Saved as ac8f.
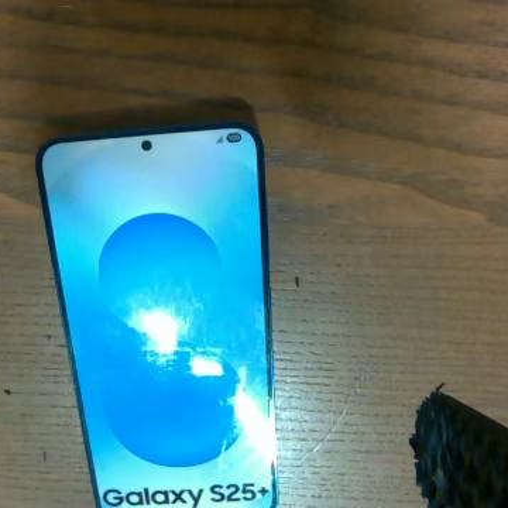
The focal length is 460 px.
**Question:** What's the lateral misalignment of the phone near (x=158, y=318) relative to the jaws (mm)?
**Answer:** left 13 mm

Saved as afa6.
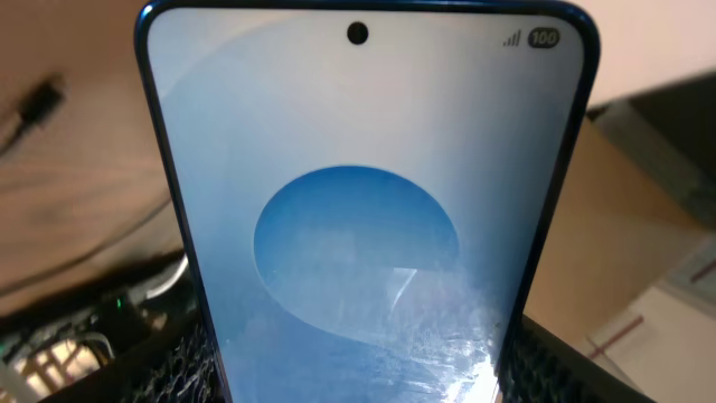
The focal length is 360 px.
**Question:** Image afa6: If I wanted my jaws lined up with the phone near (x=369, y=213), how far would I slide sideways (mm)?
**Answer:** right 3 mm

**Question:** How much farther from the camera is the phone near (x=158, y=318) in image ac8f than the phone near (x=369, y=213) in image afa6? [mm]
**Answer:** 90 mm

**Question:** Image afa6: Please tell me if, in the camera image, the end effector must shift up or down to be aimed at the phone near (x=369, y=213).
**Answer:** up

